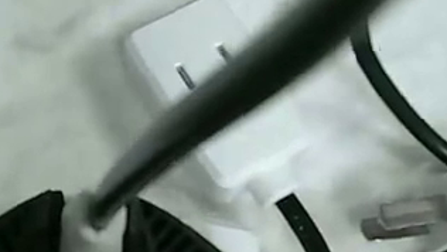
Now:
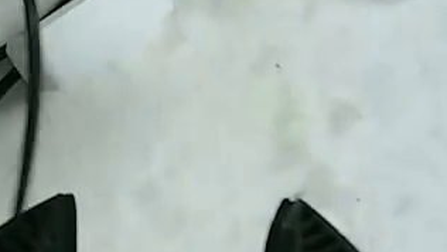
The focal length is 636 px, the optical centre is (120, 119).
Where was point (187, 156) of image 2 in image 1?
out of view
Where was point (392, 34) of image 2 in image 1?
out of view
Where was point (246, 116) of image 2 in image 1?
out of view
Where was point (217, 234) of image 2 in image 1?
out of view
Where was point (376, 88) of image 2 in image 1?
out of view
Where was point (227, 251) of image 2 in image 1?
out of view
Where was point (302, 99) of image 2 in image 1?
out of view
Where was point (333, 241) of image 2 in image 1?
on the gripper
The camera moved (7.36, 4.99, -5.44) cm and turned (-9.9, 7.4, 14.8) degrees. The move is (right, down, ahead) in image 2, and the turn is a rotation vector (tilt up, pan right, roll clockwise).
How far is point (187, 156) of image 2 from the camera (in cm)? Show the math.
Same point in image 1: out of view, so can't triangulate
Estimated depth ≈ 20.9 cm
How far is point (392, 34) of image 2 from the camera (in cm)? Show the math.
Same point in image 1: out of view, so can't triangulate
Estimated depth ≈ 22.0 cm
